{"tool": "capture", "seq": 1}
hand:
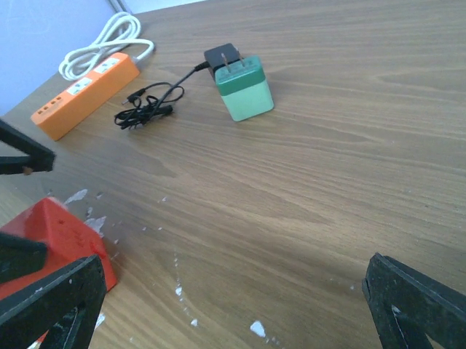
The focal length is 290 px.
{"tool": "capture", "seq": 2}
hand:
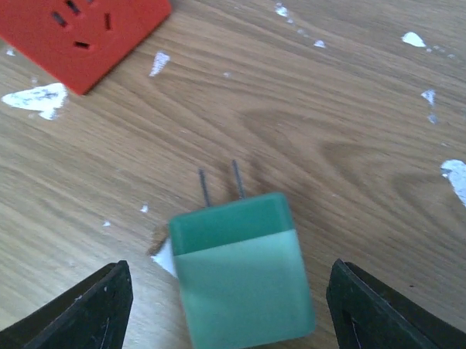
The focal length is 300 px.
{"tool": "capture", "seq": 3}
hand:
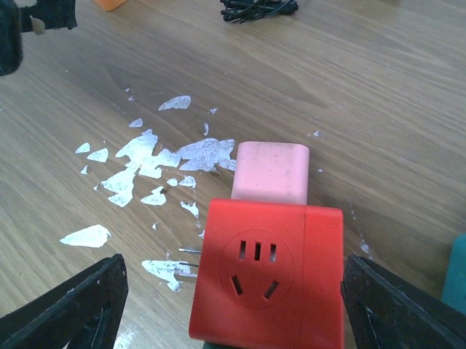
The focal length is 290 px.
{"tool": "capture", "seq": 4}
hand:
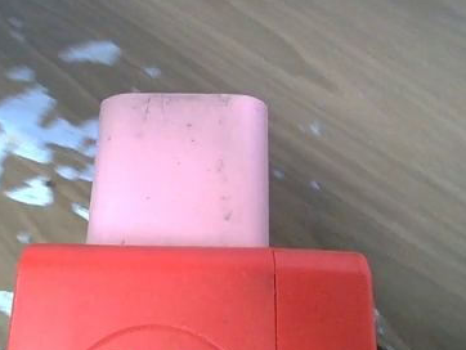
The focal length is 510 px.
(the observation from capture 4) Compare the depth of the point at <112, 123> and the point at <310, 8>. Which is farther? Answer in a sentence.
The more distant is the point at <310, 8>.

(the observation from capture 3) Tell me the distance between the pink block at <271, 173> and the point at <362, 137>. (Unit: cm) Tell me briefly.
Estimated: 8.3 cm.

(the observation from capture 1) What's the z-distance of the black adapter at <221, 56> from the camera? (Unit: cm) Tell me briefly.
Somewhere near 30.2 cm.

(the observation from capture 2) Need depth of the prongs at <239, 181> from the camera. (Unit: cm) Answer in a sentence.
It's roughly 12.5 cm from the lens.

